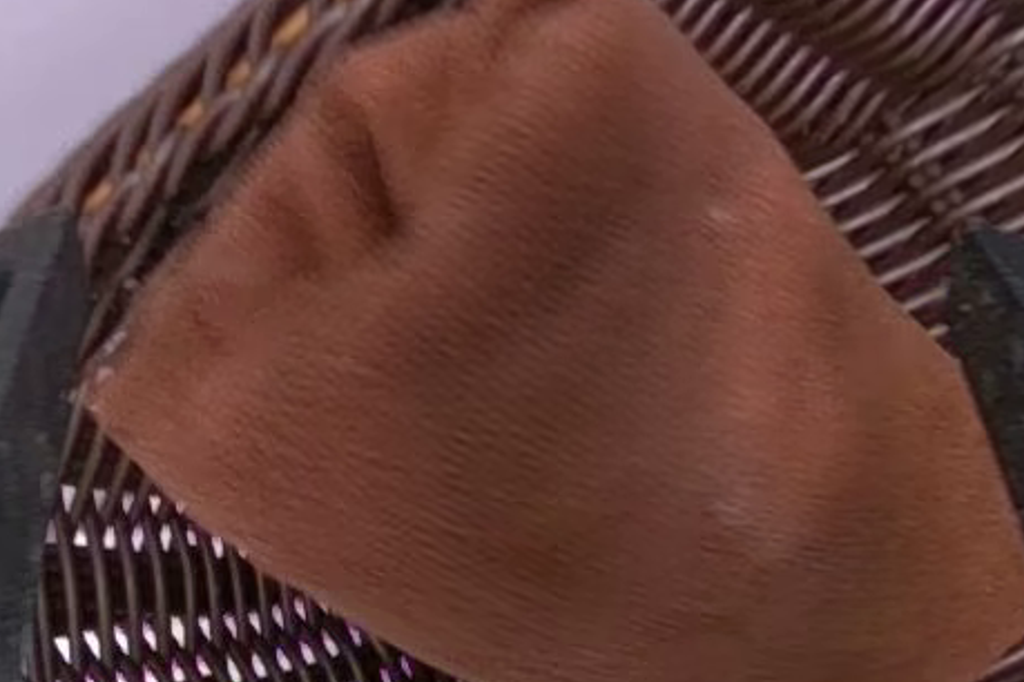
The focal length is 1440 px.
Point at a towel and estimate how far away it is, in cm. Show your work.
Pixel: (552, 442)
Endpoints: (387, 641), (821, 207)
Apparent size = √((821 − 387)² + (641 − 207)²) = 614 px
Physical size ≈ 7.1 cm
Depth = focal length × physical size / apparent size = 1440 × 7.1 / 614 = 16.7 cm
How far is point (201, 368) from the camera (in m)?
0.15
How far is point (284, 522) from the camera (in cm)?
15.7
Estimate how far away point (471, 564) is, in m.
0.16
